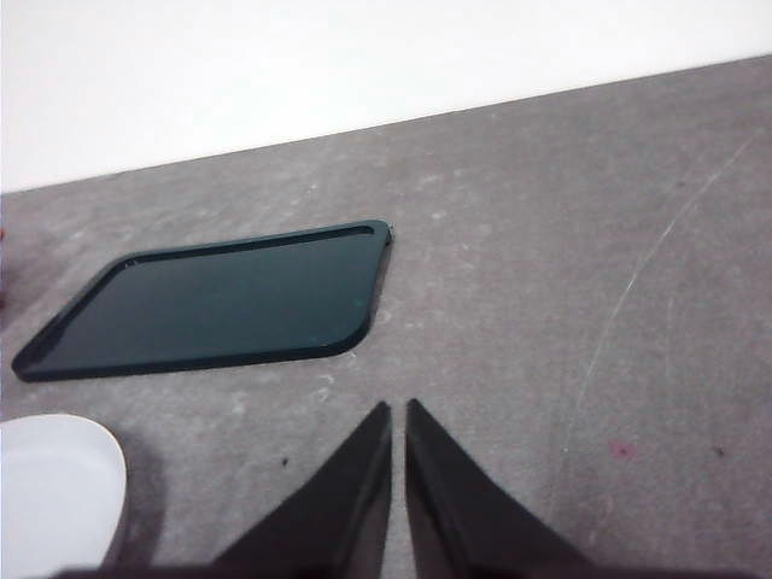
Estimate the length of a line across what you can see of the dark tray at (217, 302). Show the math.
Actual span ≈ 27.1 cm
Opposite edges: (37, 332), (381, 283)
Apparent span = √((381 − 37)² + (332 − 283)²) = 347 px
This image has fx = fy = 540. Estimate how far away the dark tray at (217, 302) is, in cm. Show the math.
Distance from the camera = focal length × actual span / apparent span = 540 × 27.1 / 347 = 42.2 cm
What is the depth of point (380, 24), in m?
0.65
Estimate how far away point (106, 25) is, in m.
0.68
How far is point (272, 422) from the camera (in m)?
0.30
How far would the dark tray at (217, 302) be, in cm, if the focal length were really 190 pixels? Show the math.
Distance from the camera = focal length × actual span / apparent span = 190 × 27.1 / 347 = 14.8 cm
